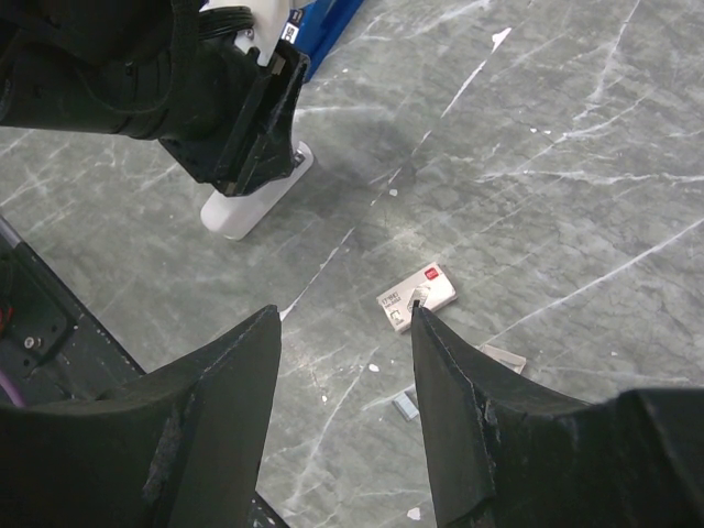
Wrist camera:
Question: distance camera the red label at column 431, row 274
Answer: 32 centimeters

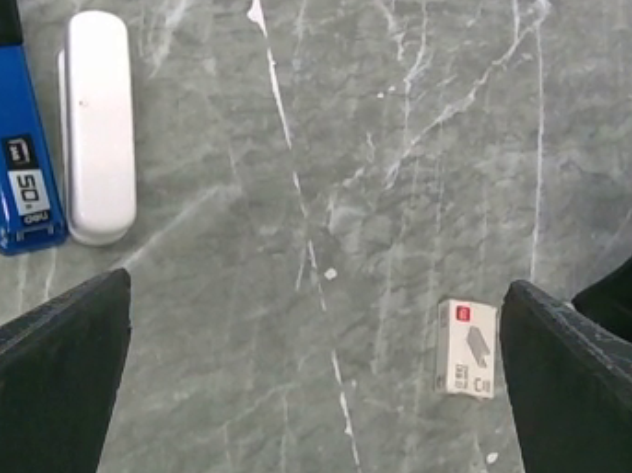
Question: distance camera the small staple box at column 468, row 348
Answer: 41 centimeters

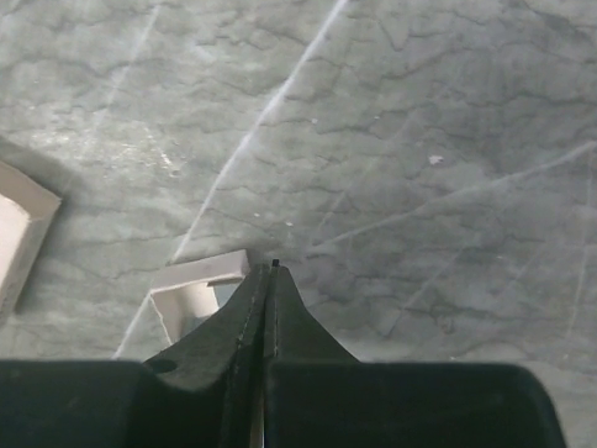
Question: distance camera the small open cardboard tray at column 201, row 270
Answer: 15 centimeters

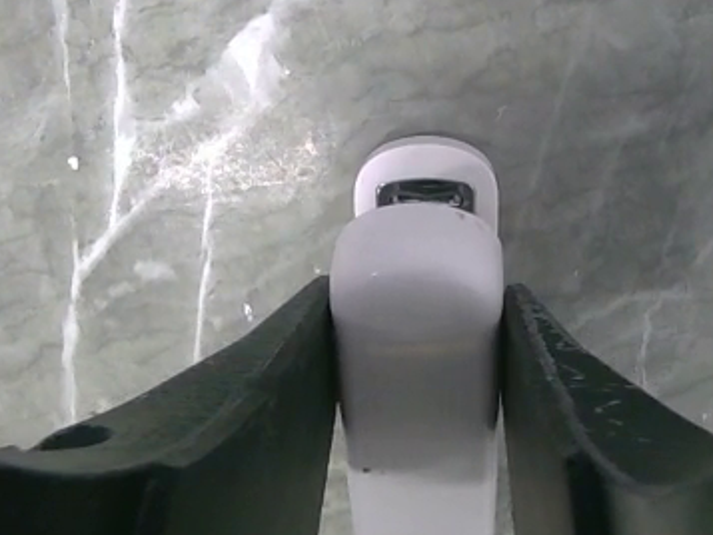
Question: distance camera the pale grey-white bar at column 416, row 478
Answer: 14 centimeters

